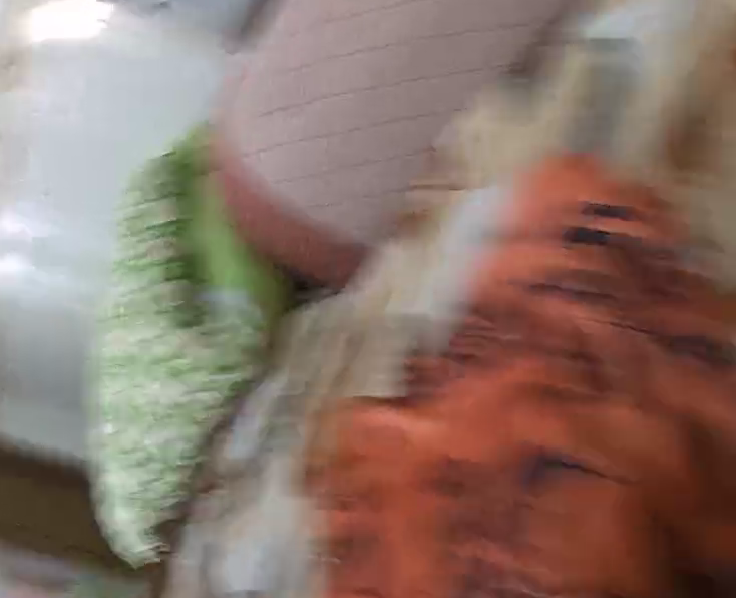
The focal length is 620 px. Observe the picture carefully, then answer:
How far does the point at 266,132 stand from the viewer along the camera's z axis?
54.3cm

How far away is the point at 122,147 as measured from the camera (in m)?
0.837

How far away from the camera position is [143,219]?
0.704 meters

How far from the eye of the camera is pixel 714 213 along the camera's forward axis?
19.5cm

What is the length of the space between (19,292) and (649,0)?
107.5cm

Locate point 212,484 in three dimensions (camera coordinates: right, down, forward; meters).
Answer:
(-0.175, 0.191, 0.633)

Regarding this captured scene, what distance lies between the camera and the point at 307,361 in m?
0.578

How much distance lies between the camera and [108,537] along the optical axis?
1145 millimetres

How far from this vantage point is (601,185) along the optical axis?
196 millimetres

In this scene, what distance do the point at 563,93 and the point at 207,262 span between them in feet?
1.402

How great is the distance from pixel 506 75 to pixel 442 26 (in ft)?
0.203

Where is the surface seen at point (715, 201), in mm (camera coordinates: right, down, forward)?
(122, -43, 197)

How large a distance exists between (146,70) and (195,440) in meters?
0.494

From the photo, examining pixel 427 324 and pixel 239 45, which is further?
pixel 239 45

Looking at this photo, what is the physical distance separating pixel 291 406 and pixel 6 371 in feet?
2.983

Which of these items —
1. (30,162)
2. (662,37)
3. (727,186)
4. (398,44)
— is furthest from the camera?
(30,162)

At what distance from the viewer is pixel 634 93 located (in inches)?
10.38

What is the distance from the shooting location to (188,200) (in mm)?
715

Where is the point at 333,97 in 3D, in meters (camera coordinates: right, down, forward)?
(-0.034, -0.169, 0.495)

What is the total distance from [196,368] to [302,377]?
106 mm

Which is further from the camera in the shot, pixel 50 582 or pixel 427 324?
pixel 50 582

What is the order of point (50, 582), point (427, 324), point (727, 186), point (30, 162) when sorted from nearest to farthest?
point (727, 186) < point (427, 324) < point (30, 162) < point (50, 582)

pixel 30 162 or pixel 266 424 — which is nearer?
pixel 266 424
